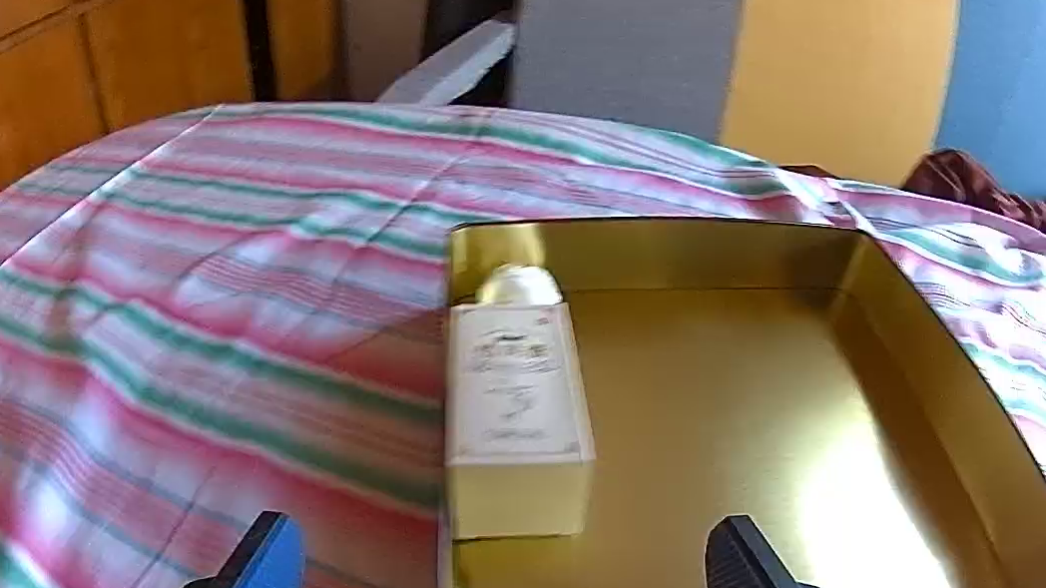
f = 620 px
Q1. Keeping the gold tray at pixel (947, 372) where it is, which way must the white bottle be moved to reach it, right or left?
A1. right

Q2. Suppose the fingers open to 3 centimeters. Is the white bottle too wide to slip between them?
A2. yes

